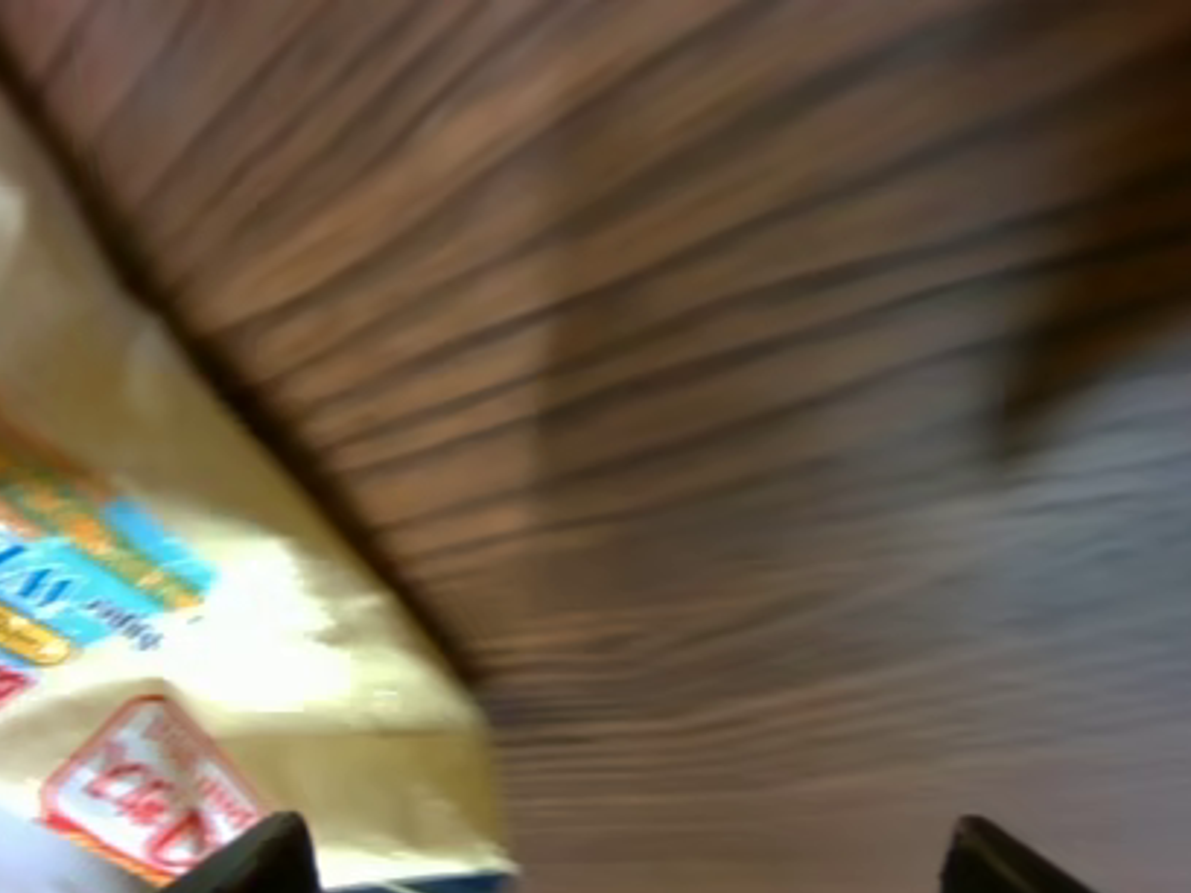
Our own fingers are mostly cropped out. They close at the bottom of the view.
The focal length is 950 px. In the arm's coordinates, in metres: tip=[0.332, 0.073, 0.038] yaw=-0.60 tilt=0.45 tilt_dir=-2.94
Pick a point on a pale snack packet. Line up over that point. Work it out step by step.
Pale snack packet: pixel (4, 526)
Spot straight below the gripper: (730, 564)
Error right in the image ≈ -0.104 m
Error up in the image ≈ -0.004 m
Image right, in the arm's axes = (cos(yaw), sin(yaw)) = (cos(-0.60), sin(-0.60)) = (0.825, -0.565)
Image up, in the arm's axes = (-sin(yaw), cos(yaw)) = (0.565, 0.825)
Move = error right × image right + error up × image up = -0.104 × (0.825, -0.565) + (-0.004) × (0.565, 0.825) = (-0.088, 0.055) m
Goal = tip + move = (0.332, 0.073) + (-0.088, 0.055) = (0.244, 0.128) m
Length of the move = √((-0.088)² + 0.055²) = 0.104 m
Lined up to begin with (within 0.02 m)? 0.104 ≥ 0.02, so no
